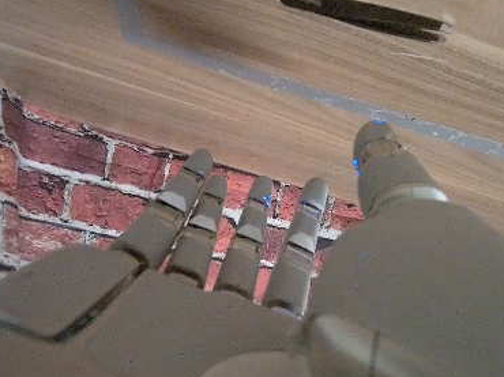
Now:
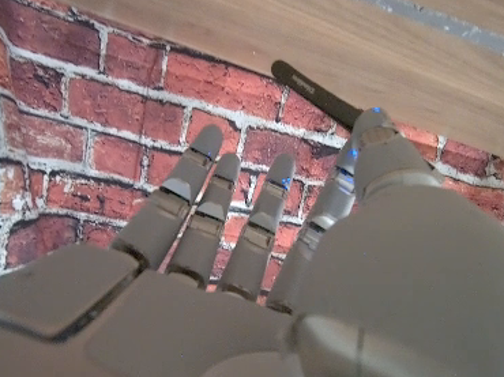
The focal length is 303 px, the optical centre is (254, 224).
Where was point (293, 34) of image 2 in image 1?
[293, 142]
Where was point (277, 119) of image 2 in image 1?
[274, 215]
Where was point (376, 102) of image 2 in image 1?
hidden
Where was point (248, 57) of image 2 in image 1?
[247, 162]
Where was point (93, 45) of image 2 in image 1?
[100, 155]
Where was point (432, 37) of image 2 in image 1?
[422, 141]
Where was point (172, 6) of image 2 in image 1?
[181, 121]
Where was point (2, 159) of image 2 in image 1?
out of view
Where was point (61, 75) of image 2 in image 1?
[66, 182]
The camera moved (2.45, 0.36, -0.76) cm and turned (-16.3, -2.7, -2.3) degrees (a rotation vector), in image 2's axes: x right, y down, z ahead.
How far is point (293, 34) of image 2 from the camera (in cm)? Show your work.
Match in image 1: (293, 142)
Lens distortion: small, but non-square pixels can throw off triangulation
Estimated depth ≈ 31.2 cm
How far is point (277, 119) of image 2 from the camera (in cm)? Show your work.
Match in image 1: (274, 215)
Lens distortion: small, but non-square pixels can throw off triangulation
Estimated depth ≈ 51.0 cm
